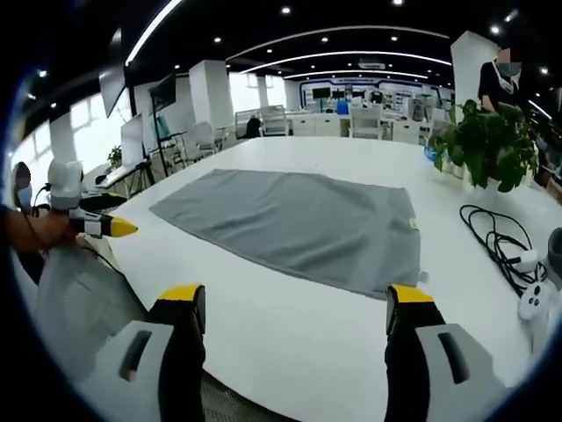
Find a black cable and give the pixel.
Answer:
[491,233]

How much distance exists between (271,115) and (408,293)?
325.1cm

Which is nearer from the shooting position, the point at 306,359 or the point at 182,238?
the point at 306,359

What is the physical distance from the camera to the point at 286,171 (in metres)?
0.613

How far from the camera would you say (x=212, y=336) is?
0.170 m

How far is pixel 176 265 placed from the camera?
27.6cm

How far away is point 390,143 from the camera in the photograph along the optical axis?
88.6cm

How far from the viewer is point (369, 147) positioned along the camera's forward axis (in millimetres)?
829

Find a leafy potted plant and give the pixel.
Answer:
(487, 145)

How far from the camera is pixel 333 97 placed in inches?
214.01

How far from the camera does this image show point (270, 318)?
19.4cm

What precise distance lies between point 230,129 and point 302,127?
159.9 cm

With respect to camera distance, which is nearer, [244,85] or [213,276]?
[213,276]

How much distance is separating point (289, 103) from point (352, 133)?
16.614 feet

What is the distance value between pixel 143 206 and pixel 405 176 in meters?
0.901

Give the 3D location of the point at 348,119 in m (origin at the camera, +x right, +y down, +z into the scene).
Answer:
(0.898, -1.330, 2.575)

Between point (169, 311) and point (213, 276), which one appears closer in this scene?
point (169, 311)

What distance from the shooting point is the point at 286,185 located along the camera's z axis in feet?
1.691

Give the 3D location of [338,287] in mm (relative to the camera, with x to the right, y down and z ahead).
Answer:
(64, 111, 224)
